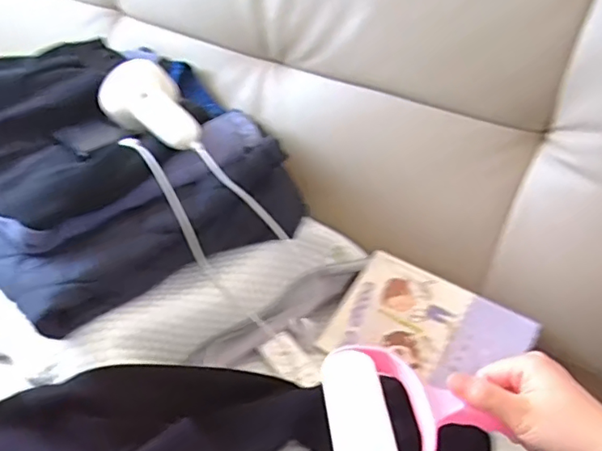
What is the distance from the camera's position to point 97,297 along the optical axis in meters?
0.519

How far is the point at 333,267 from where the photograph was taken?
0.694 meters

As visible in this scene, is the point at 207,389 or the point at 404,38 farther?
the point at 404,38

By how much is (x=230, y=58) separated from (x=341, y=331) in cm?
44.0

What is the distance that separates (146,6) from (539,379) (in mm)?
831

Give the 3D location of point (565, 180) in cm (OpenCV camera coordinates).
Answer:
(26.4, -4.5, 55.8)

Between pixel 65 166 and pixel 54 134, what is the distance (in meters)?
0.147

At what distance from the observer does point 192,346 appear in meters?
0.571

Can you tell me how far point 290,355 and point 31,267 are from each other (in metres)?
0.270

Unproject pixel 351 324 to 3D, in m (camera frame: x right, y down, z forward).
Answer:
(0.058, 0.114, 0.646)

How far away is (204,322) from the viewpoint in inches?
22.80

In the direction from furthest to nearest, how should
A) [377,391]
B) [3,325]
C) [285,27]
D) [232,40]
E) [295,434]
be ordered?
[232,40], [285,27], [3,325], [295,434], [377,391]

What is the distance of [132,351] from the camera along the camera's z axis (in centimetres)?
52.5

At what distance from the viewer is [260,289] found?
0.624m

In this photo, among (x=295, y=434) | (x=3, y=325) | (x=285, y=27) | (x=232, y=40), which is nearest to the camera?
(x=295, y=434)

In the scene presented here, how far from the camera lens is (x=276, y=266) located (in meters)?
0.641

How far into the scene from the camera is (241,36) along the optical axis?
2.623 ft

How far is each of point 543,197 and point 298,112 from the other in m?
0.322

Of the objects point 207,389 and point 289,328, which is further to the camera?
point 289,328

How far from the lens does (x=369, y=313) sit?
2.122ft

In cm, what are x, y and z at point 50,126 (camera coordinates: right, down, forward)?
(-31.1, -12.3, 69.6)

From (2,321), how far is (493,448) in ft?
1.725
